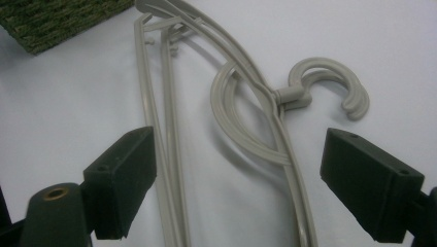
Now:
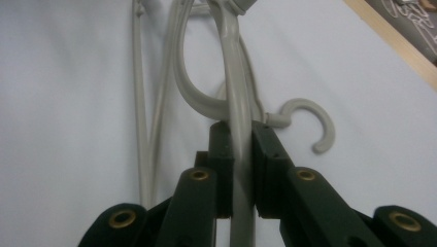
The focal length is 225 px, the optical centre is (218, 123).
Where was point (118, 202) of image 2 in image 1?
[154, 231]
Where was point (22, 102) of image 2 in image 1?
[50, 162]
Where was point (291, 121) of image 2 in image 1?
[311, 97]
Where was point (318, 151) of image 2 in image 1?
[355, 119]
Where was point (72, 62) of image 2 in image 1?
[86, 113]
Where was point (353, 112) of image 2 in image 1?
[379, 66]
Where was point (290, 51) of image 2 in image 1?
[287, 34]
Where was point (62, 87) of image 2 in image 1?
[81, 138]
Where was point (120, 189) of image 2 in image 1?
[154, 218]
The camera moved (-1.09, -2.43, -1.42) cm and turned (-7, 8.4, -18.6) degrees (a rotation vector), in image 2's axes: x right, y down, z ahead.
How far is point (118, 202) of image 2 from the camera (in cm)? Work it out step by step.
In image 1: (154, 231)
Lens distortion: small
Corrected for the turn = (154, 231) rotated by (7, -8.4, 18.6) degrees = (93, 174)
Parallax in y = 174 - 202 = -28 px
Pixels from centre = 174 - 123 = 51 px
Depth = (focal length · move down - pixels from centre · move ahead) / parallax = (225 · (-2.43) - 51 · (-1.42)) / (-28) = (-546.75 - (-72.42)) / (-28) = -474.33 / (-28) = 16.9 cm
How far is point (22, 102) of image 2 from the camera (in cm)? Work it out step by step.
In image 1: (50, 162)
Lens distortion: small
Corrected for the turn = (50, 162) rotated by (7, -8.4, 18.6) degrees = (-8, 69)
Parallax in y = 69 - 102 = -33 px
Pixels from centre = 69 - 123 = -54 px
Depth = (focal length · move down - pixels from centre · move ahead) / parallax = (225 · (-2.43) - (-54) · (-1.42)) / (-33) = (-546.75 - 76.68) / (-33) = -623.43 / (-33) = 18.9 cm
